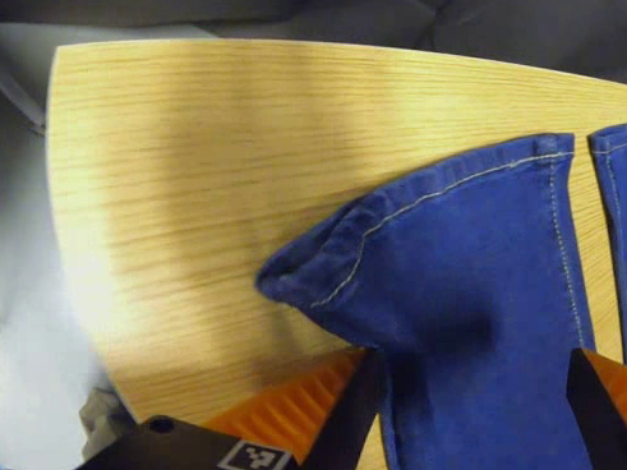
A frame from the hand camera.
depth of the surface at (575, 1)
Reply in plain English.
Roughly 47.3cm from the viewpoint.
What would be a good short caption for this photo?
Gripper over blue stitched fabric
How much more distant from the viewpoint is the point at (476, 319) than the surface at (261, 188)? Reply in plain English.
3.1cm.
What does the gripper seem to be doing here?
Handling or folding cloth
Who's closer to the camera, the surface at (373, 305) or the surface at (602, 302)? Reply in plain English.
The surface at (373, 305), by the look of it.
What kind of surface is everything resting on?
A light wood-grain tabletop
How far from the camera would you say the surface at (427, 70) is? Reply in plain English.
About 18.2cm.
